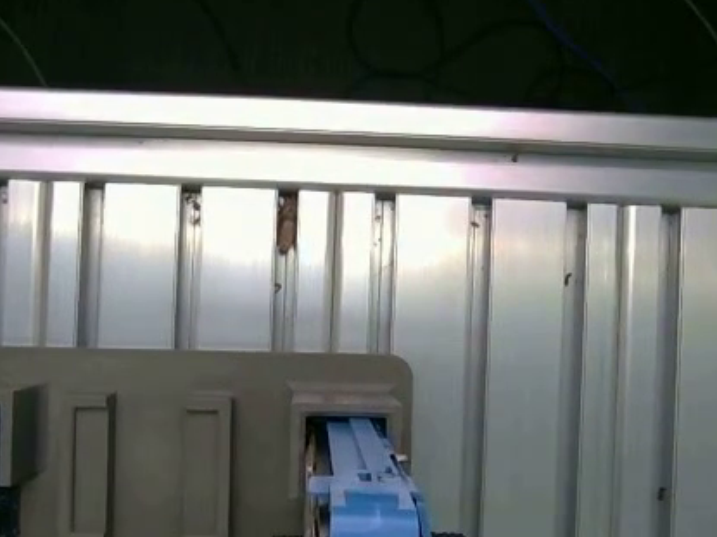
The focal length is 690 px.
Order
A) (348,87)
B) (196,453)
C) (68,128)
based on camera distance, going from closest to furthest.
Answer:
1. (196,453)
2. (68,128)
3. (348,87)

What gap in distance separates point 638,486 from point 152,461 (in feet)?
0.650

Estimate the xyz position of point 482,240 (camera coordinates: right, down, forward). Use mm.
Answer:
(52, -11, 292)

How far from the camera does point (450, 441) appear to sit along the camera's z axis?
0.919ft

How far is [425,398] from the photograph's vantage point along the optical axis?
28.1 cm

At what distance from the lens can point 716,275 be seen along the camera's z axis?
0.958ft

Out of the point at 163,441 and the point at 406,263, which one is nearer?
the point at 163,441

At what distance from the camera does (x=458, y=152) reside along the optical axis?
29.0cm

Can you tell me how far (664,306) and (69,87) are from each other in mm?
1054

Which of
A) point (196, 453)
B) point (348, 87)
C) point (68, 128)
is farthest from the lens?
point (348, 87)

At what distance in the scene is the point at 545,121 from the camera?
0.952 feet

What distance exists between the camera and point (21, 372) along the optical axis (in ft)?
0.857

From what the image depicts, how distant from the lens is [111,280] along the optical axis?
0.904 ft

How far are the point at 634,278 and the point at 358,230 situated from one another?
0.382 ft

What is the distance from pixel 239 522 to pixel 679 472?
0.182 meters

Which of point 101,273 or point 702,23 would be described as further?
point 702,23

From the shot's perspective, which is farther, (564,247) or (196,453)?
(564,247)

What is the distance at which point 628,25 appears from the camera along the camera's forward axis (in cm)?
115.6

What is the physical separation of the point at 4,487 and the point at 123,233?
10.8 cm

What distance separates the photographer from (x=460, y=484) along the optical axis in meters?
0.280

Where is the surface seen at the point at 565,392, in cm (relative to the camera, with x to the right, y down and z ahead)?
(8.6, 5.2, 28.7)

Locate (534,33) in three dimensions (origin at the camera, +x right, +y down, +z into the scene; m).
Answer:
(0.285, -0.380, 1.145)
